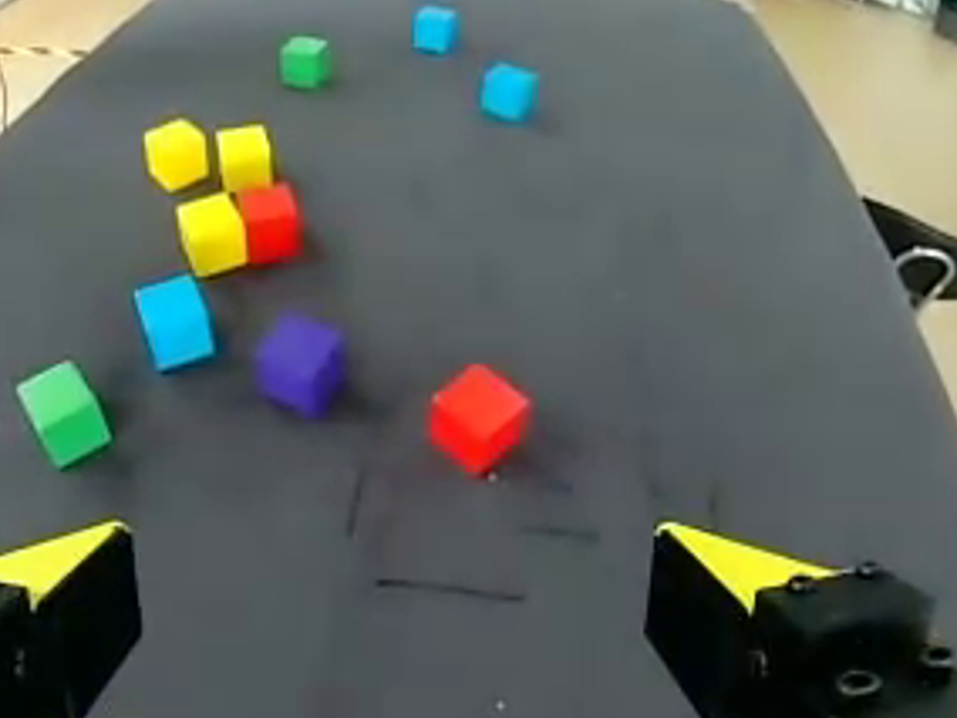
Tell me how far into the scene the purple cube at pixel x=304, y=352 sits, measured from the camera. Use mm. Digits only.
307
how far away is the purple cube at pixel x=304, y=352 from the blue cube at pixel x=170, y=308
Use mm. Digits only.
71
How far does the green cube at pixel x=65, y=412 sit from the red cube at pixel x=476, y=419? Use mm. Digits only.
173
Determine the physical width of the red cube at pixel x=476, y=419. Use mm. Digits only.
40
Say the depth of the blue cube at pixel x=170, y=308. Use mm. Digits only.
321
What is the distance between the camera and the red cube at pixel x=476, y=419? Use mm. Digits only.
290
